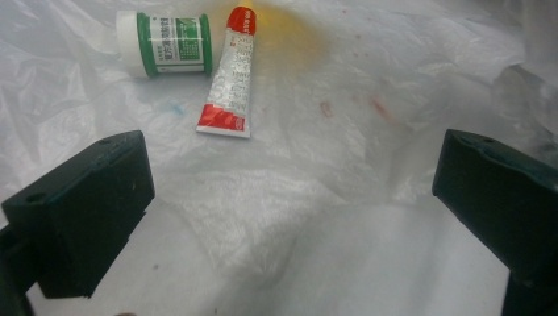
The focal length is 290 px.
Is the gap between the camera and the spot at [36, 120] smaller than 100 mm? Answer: nope
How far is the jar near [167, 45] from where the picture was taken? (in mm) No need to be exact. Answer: 177 mm
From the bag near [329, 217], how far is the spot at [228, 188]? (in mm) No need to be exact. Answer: 62 mm
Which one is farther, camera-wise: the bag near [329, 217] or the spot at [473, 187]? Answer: the bag near [329, 217]
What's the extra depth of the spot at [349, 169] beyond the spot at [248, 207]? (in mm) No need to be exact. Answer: 26 mm
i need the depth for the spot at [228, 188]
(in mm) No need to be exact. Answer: 167 mm
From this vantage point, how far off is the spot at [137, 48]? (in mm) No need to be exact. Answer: 173 mm
